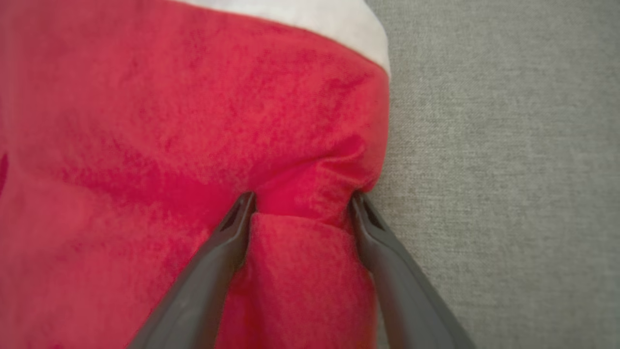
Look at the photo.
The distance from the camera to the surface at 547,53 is 9.8 cm.
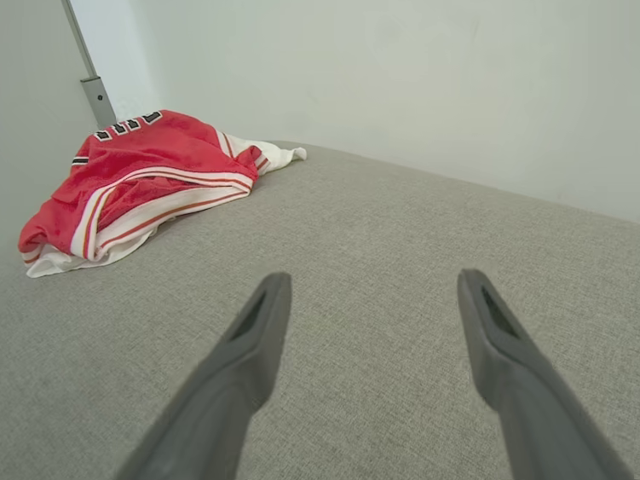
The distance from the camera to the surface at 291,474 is 18.9 cm.
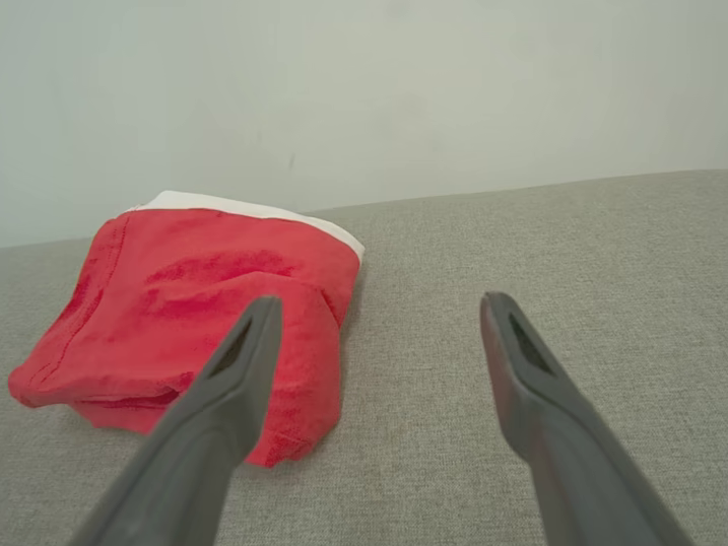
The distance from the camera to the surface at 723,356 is 22.6 cm.
